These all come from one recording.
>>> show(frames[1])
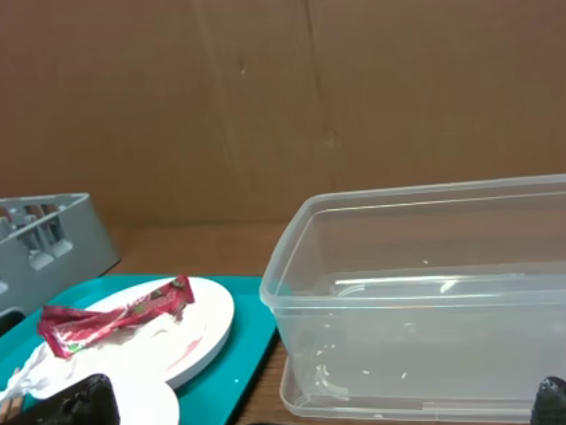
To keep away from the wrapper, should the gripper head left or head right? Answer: right
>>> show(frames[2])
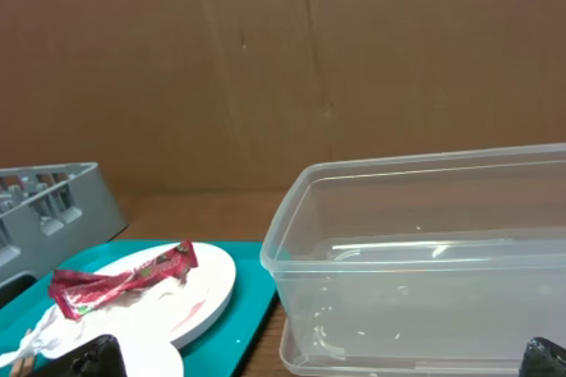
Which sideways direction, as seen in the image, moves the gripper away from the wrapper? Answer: right
